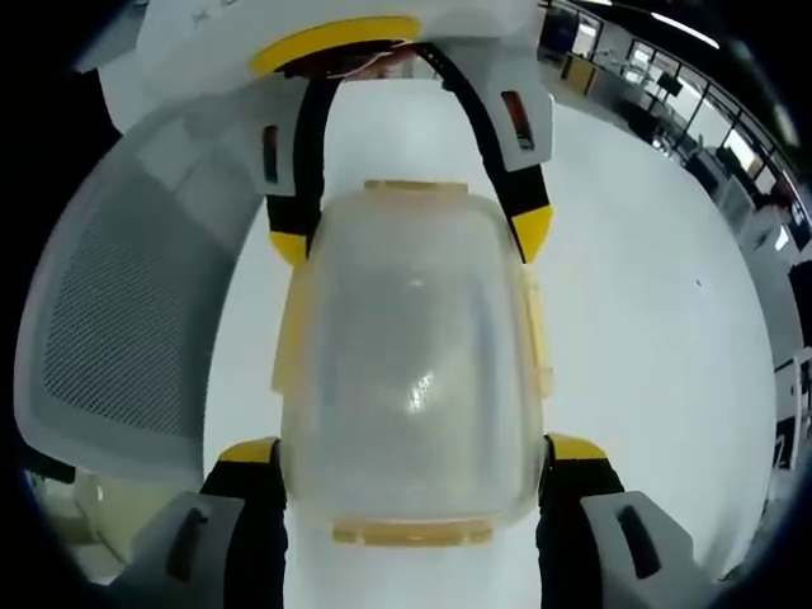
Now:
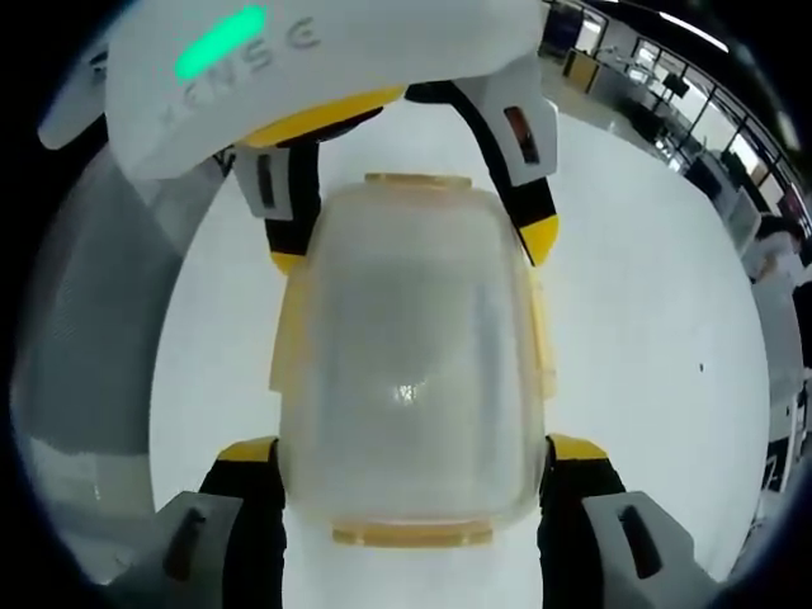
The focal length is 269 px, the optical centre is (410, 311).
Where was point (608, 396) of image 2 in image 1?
[624, 273]
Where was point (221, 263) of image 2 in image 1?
hidden
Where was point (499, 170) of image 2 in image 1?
on the gripper
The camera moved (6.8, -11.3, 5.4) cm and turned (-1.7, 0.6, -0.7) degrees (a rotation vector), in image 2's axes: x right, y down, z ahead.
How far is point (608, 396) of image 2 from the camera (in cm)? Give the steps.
Match in image 1: (624, 273)
Lens distortion: too large to triangulate
Depth ≈ 16.5 cm
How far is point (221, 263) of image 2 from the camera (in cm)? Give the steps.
Match in image 1: hidden, so can't triangulate
Depth ≈ 19.8 cm
